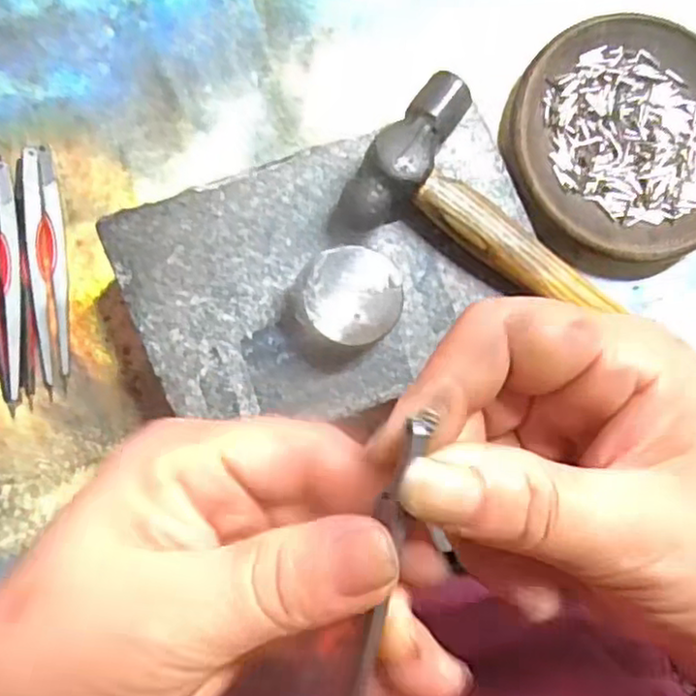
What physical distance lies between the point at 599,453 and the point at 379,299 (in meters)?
0.094

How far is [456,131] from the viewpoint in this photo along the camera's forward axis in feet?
0.843

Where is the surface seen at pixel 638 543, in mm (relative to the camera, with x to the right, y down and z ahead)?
(62, 42, 143)

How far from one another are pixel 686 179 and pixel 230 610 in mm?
288

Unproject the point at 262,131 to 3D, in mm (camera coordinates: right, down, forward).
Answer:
(-40, -100, 312)

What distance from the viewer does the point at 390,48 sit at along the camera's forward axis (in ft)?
1.051

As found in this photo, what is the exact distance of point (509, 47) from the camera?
0.326 metres

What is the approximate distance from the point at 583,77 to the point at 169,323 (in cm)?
22.4

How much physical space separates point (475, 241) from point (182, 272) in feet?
0.347

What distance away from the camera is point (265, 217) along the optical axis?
247 mm

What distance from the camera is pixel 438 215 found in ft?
0.781

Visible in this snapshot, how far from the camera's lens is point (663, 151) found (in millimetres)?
319

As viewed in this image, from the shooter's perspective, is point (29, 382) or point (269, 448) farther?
point (29, 382)

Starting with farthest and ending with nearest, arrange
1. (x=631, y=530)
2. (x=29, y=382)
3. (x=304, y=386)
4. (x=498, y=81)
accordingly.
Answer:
(x=498, y=81) → (x=29, y=382) → (x=304, y=386) → (x=631, y=530)

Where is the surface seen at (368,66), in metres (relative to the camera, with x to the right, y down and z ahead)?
(0.010, -0.133, 0.319)

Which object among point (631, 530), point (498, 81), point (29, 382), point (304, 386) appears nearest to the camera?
point (631, 530)

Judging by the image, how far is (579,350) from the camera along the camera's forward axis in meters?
0.154

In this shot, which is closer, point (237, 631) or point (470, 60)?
point (237, 631)

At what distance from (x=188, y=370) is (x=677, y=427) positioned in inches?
6.25

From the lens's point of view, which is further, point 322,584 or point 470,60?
point 470,60

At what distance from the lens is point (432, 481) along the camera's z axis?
0.137 meters

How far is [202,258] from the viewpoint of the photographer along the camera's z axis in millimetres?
244
